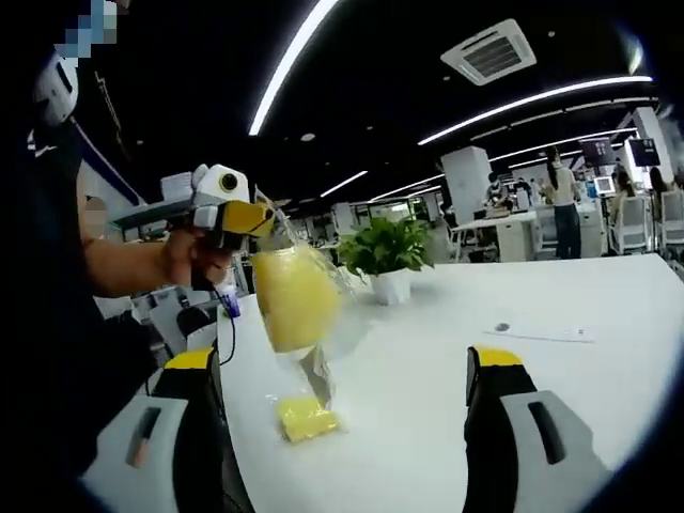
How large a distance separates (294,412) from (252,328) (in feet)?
2.142

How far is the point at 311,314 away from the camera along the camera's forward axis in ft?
0.387

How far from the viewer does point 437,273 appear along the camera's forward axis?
1051 mm

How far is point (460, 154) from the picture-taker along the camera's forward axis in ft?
15.672

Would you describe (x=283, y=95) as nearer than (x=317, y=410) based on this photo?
No

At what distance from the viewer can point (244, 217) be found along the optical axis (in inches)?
6.63

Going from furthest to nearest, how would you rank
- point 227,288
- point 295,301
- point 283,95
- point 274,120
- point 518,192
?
point 518,192 > point 274,120 > point 283,95 > point 227,288 > point 295,301

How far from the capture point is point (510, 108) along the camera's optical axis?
2.368 meters

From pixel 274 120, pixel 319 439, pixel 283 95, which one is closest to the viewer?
pixel 319 439

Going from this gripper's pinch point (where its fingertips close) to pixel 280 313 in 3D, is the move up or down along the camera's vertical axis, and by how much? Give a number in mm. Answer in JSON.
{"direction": "up", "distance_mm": 21}

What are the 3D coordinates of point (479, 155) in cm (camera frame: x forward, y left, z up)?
(455.2, -341.7, 243.7)

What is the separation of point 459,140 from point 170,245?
18.578 feet

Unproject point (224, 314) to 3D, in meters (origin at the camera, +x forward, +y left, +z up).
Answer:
(1.197, 0.721, -0.381)

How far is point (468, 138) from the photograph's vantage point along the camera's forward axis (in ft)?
13.717

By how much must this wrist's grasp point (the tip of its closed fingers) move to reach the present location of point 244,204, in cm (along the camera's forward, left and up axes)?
(4.0, 9.2, 9.4)

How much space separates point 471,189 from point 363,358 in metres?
5.566

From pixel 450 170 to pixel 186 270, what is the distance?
19.911 ft

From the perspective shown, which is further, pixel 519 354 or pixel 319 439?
pixel 519 354

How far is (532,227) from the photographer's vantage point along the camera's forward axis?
2.252 m

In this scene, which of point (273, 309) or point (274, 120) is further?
point (274, 120)

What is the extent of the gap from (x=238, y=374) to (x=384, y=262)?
58.8cm

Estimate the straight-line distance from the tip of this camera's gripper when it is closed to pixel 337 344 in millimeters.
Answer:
520

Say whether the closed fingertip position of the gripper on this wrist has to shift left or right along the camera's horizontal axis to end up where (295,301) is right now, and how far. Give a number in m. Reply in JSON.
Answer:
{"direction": "left", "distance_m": 0.037}

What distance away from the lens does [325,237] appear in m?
5.825

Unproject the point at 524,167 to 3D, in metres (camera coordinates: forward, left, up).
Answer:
(4.413, -5.002, 2.354)

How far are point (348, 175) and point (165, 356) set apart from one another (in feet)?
16.776

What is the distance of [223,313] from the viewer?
1222 millimetres
